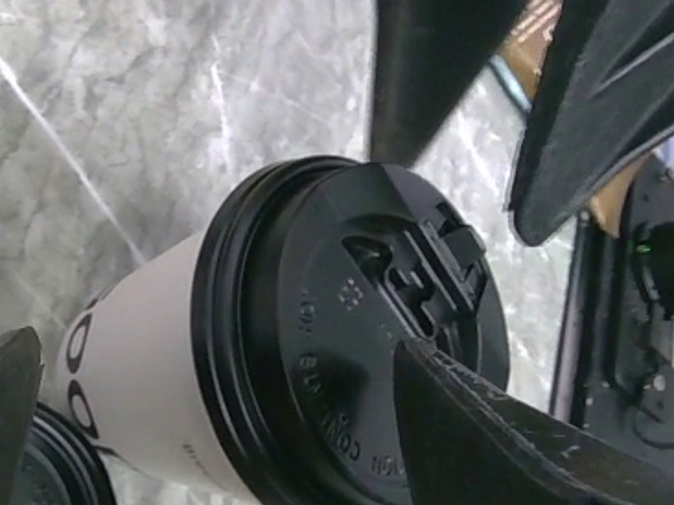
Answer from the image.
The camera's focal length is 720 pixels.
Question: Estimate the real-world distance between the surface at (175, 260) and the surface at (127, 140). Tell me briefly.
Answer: Best guess: 10.7 cm.

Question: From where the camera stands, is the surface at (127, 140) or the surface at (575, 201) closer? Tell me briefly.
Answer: Pretty sure it's the surface at (575, 201).

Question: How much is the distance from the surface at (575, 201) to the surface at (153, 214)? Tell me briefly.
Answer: 15.7 cm or so.

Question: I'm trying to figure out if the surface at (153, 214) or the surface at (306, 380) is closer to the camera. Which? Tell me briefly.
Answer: The surface at (306, 380) is closer to the camera.

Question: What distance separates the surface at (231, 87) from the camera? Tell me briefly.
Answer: Estimated at 30.9 cm.

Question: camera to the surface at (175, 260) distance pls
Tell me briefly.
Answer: 17.9 cm from the camera.

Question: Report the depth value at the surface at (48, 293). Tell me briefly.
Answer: Estimated at 23.4 cm.

